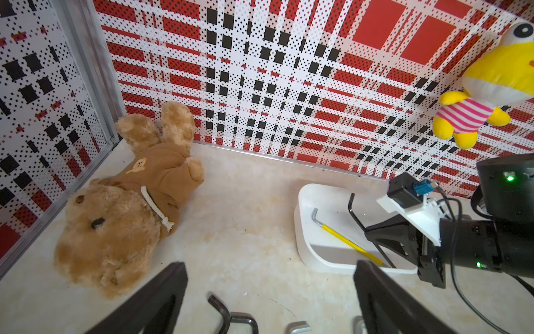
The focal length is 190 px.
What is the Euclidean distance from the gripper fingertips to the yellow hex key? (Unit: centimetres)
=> 37.7 cm
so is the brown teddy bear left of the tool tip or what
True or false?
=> true
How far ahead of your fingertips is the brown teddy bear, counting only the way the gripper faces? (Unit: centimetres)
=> 13.7 cm
